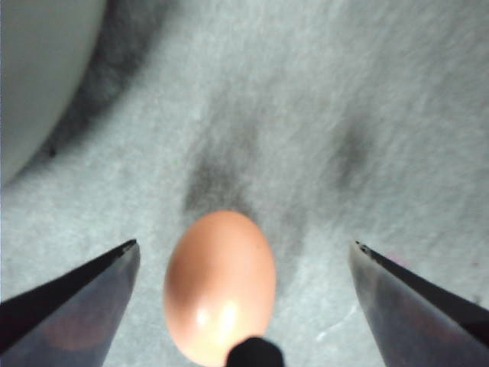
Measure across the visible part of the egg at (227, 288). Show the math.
Physical size ≈ 4.1 cm
Edges: (163, 288), (275, 288)
Apparent size = 275 - 163 = 112 px
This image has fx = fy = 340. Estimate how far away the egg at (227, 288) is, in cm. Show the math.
Depth = focal length · physical size / apparent size = 340 · 4.1 / 112 = 12.4 cm
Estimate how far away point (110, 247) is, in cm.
16.0
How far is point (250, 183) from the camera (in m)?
0.152
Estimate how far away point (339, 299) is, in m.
0.152
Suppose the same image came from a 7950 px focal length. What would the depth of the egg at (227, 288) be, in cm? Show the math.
Depth = focal length · physical size / apparent size = 7950 · 4.1 / 112 = 291.0 cm
